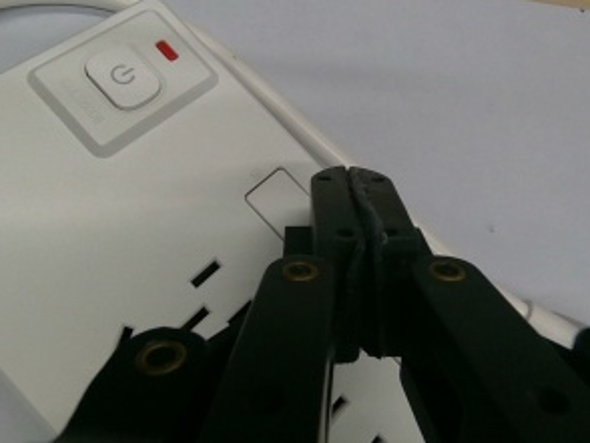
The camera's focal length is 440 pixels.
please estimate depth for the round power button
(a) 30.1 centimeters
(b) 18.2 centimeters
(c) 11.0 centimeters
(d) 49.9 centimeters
c
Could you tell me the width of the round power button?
1.7 centimeters.
